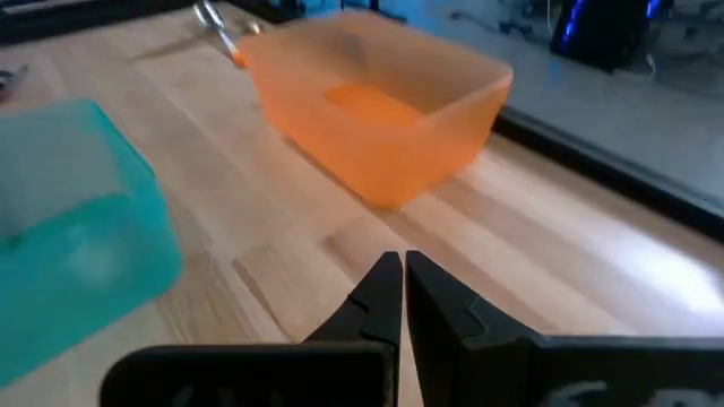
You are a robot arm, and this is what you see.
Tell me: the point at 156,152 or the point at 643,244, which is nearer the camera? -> The point at 643,244.
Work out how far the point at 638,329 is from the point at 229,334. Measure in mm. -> 212 millimeters.
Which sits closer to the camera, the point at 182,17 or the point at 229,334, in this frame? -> The point at 229,334.
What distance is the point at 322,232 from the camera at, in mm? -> 238 millimeters.
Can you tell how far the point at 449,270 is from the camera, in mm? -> 216 millimeters.
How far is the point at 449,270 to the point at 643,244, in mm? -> 126 millimeters.
